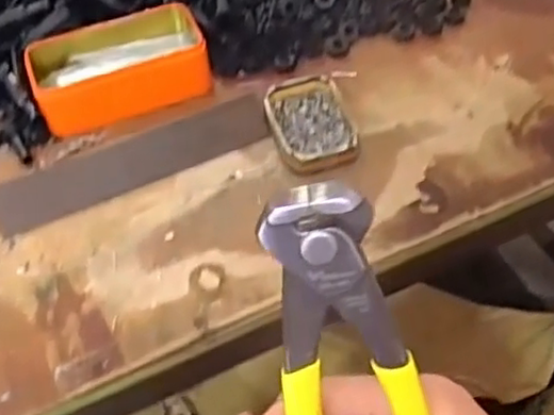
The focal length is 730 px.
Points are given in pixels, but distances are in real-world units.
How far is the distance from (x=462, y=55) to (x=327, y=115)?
0.458 ft

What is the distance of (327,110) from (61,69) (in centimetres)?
23.3

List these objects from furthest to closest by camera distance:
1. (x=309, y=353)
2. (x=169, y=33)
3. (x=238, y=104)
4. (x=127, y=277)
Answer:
(x=169, y=33), (x=238, y=104), (x=127, y=277), (x=309, y=353)

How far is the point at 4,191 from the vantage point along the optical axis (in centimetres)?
54.5

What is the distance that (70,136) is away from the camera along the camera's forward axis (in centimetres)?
60.8

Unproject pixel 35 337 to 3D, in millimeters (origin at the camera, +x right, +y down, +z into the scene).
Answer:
(-158, 85, 480)

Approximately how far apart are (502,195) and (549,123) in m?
0.080

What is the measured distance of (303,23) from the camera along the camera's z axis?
0.645 metres

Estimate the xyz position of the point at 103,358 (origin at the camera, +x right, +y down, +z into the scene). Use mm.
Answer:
(-110, 96, 466)

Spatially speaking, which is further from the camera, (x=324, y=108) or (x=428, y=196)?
(x=324, y=108)

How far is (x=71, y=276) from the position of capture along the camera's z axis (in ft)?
1.675

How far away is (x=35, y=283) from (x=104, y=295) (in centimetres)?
5.3

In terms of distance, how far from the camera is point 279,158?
1.841 ft

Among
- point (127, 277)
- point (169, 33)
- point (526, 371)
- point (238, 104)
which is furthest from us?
point (526, 371)

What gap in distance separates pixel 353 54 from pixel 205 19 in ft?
0.443

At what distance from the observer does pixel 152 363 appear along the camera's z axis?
1.509ft

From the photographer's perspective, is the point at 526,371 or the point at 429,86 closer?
the point at 429,86

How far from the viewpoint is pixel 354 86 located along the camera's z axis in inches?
24.13

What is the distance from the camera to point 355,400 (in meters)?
0.252

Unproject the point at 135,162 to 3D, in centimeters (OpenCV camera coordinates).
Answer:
(-11.1, -3.6, 57.5)

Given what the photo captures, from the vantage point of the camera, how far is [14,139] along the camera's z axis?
594 mm

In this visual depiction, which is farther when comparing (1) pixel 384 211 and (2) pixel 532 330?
(2) pixel 532 330

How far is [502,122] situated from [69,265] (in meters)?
0.343
